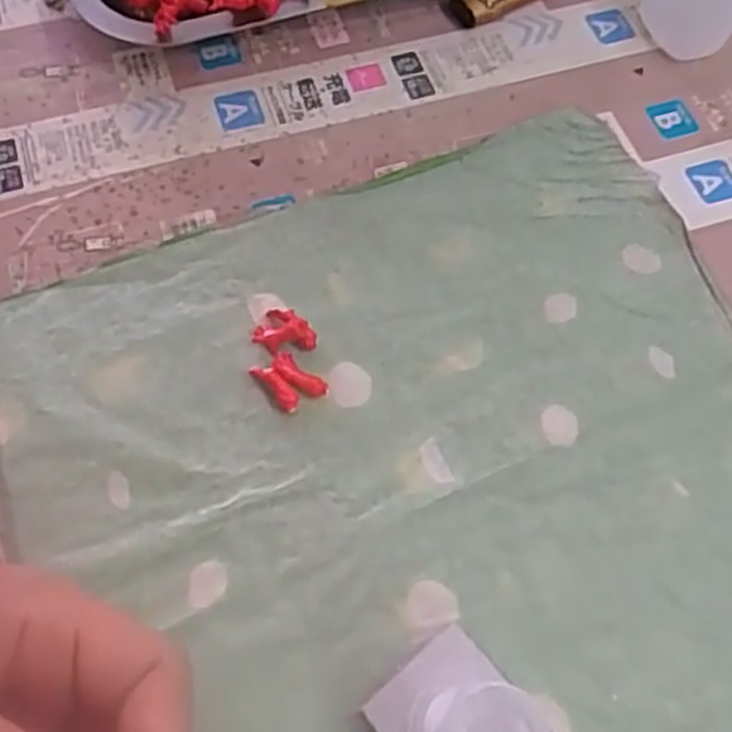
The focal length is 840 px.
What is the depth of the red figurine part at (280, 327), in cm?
32.1
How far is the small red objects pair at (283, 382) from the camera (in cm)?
31.6
